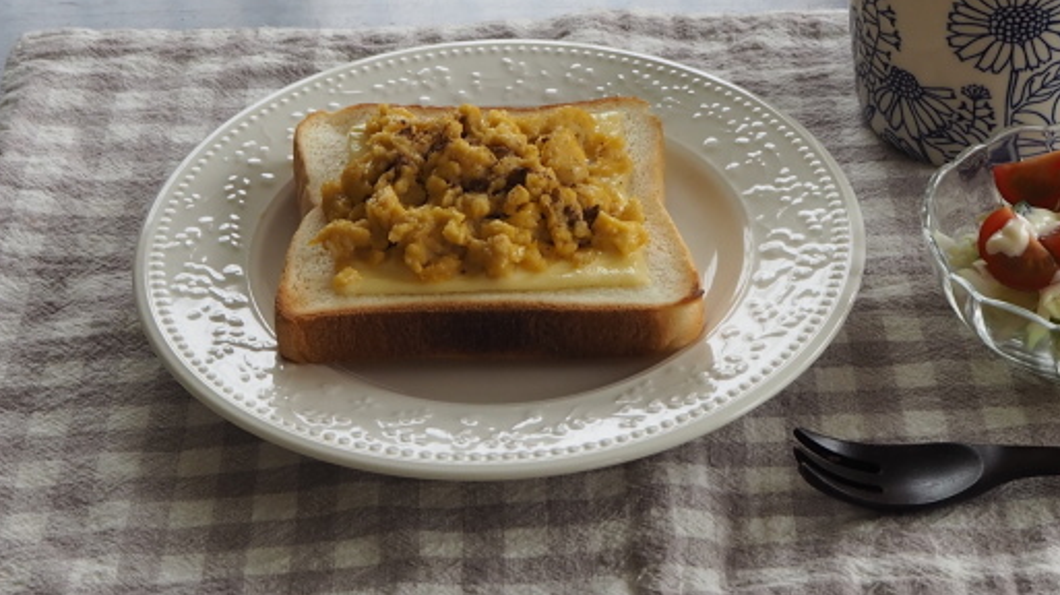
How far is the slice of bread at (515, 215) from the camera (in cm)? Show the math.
Edge pixels: (276, 295), (703, 287)
Actual size ≈ 12.1 cm
Size in pixels = √((703 − 276)² + (295 − 287)²) = 427 px
Focal length ≈ 1320 px
Depth = focal length × actual size / size in pixels = 1320 × 12.1 / 427 = 37.4 cm
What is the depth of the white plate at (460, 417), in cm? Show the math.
Edge pixels: (133, 257), (864, 257)
Actual size ≈ 21.3 cm
Size in pixels = 864 − 133 = 731 px
Depth = focal length × actual size / size in pixels = 1320 × 21.3 / 731 = 38.5 cm
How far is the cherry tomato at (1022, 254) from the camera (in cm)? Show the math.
Edge pixels: (989, 213), (1042, 290)
Actual size ≈ 2.6 cm
Size in pixels = √((1042 − 989)² + (290 − 213)²) = 93 px
Depth = focal length × actual size / size in pixels = 1320 × 2.6 / 93 = 36.9 cm
